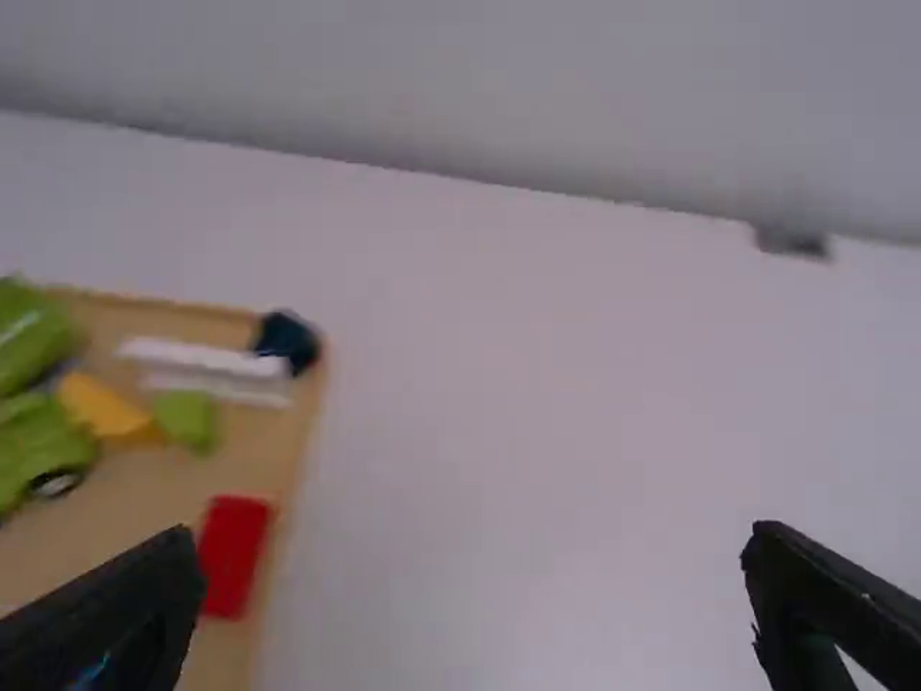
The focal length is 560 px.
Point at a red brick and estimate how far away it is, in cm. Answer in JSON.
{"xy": [233, 553], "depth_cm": 31.2}
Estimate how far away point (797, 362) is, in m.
0.423
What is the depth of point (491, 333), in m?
0.417
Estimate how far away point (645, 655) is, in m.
0.322
